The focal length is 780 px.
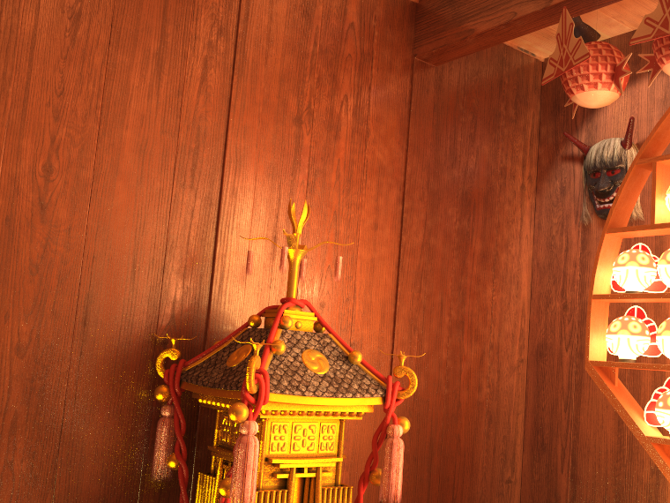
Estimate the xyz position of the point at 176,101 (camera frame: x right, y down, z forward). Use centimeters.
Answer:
(-52, -49, 259)

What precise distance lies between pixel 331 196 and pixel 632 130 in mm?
1299

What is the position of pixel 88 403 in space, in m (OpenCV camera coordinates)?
(-0.73, 0.45, 2.37)

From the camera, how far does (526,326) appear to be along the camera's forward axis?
3.55 metres

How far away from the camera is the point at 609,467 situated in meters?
3.11

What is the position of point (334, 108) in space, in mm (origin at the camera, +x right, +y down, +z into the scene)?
(0, -540, 2971)

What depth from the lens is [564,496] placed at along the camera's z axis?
128 inches

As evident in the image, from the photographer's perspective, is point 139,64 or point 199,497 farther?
point 139,64

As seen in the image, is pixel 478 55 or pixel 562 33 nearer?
pixel 562 33

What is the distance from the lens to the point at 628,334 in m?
2.43

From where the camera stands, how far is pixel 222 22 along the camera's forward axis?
2.71 metres

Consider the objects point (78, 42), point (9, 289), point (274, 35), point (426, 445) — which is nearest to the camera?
point (9, 289)

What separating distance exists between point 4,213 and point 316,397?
3.35 feet

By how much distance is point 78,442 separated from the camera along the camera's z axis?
2.34m

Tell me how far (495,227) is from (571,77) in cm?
114

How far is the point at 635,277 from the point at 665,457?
22.1 inches

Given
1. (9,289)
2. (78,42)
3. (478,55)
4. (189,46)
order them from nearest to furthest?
(9,289) → (78,42) → (189,46) → (478,55)

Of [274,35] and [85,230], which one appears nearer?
[85,230]

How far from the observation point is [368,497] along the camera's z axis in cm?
295

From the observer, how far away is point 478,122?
3434 mm

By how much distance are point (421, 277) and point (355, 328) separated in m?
0.39

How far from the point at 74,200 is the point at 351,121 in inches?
43.7

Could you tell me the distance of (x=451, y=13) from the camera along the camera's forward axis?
307cm
